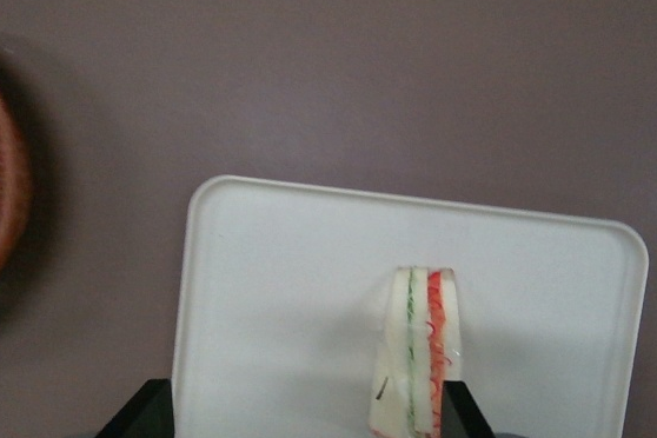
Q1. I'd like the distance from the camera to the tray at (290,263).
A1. Maybe 382mm.

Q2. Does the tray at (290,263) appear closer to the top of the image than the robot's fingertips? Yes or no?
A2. Yes.

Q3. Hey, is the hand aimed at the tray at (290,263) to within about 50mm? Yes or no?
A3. yes

